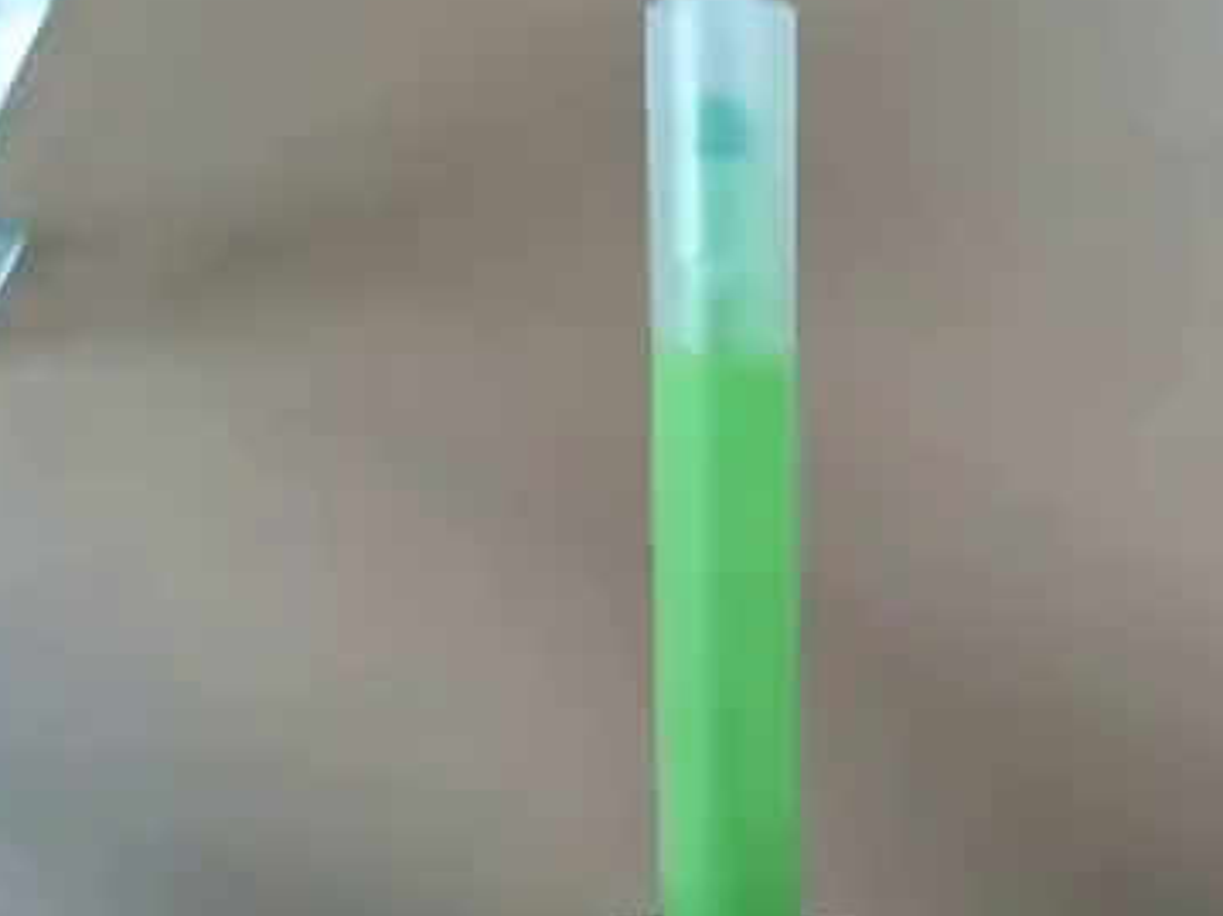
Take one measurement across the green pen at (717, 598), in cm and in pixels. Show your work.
Physical size ≈ 1.5 cm
Opposite edges: (652, 599), (799, 598)
Size in pixels = √((799 - 652)² + (599 - 598)²) = 147 px
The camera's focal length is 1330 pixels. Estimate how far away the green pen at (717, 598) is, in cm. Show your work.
Depth = focal length · physical size / size in pixels = 1330 · 1.5 / 147 = 13.6 cm
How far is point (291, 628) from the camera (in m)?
0.499
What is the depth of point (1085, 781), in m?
0.477
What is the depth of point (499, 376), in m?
0.505
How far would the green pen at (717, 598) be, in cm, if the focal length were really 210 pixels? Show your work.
Depth = focal length · physical size / size in pixels = 210 · 1.5 / 147 = 2.1 cm
